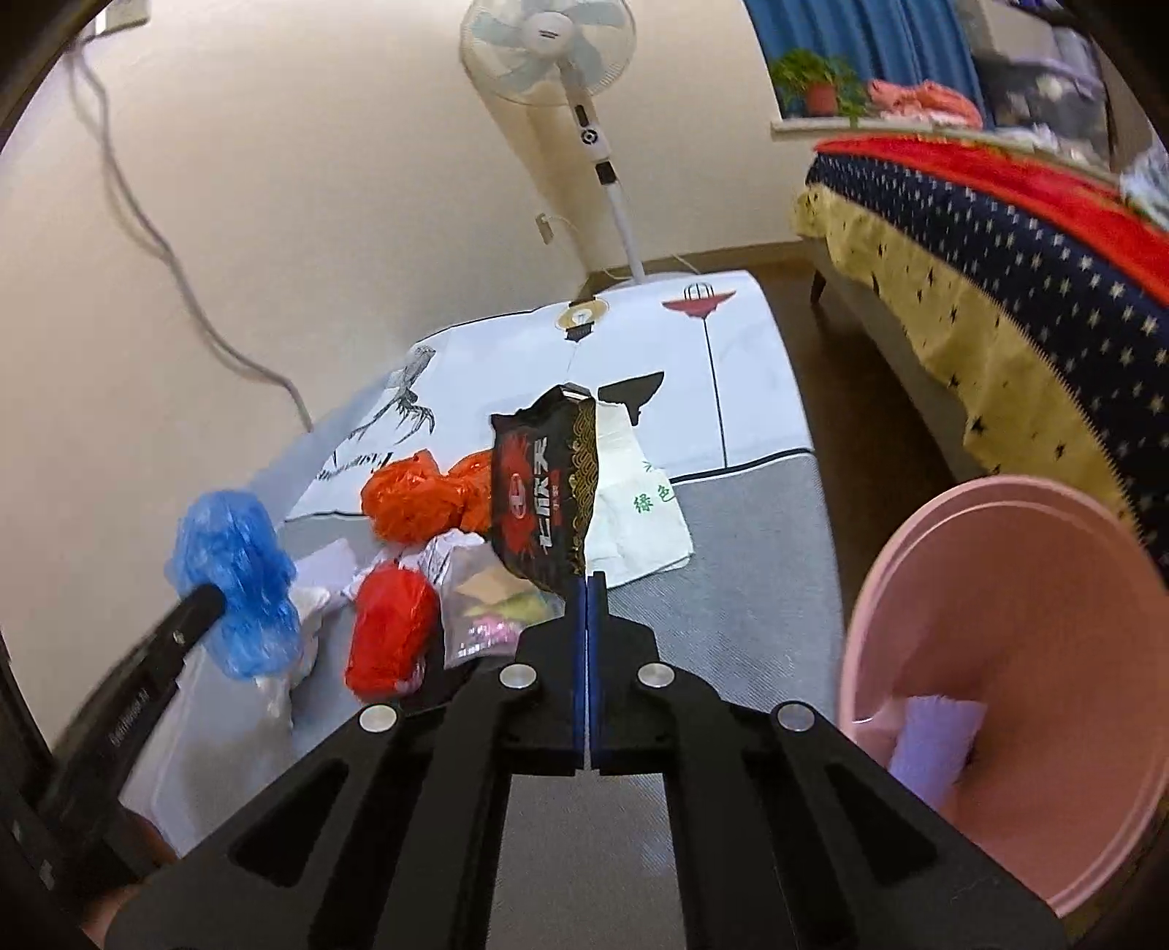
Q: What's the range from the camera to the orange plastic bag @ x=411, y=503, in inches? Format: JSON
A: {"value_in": 10}
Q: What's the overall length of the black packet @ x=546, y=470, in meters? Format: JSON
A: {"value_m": 0.06}
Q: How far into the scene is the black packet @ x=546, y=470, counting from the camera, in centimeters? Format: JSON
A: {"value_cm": 13}
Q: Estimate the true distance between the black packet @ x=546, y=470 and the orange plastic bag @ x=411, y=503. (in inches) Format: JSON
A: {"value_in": 6}
